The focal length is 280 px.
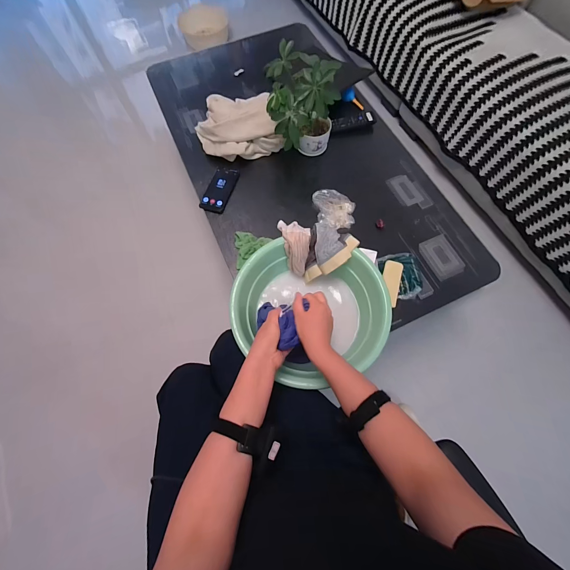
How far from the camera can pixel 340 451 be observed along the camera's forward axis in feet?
1.585

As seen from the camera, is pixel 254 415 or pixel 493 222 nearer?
pixel 254 415

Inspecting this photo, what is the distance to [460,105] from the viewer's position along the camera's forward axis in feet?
3.812

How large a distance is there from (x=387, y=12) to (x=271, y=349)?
1.705 m

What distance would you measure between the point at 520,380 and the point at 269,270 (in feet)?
5.616

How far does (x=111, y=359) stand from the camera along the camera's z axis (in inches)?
62.74

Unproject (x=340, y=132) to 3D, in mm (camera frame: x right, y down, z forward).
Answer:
(199, -548, 1001)

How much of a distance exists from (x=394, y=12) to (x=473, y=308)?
1539mm

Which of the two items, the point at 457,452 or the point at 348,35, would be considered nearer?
the point at 457,452

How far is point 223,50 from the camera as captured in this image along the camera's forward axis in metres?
1.108

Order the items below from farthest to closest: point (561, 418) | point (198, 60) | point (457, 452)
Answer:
point (561, 418)
point (198, 60)
point (457, 452)

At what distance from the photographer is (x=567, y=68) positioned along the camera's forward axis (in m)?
1.050

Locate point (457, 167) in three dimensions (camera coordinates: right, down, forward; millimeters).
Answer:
(812, -553, 1312)

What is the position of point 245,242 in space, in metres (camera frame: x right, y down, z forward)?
(-0.110, -0.120, 0.781)

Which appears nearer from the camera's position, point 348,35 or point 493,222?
point 493,222

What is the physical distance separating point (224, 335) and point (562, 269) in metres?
1.283

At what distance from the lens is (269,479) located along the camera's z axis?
46.6 centimetres

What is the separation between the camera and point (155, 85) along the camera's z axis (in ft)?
3.411

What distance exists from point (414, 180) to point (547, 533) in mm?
2185

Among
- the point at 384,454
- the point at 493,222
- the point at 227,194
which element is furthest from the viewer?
the point at 493,222

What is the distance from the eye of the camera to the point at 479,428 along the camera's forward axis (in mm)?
1861

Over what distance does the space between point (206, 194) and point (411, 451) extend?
806 millimetres

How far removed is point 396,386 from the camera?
2155 millimetres
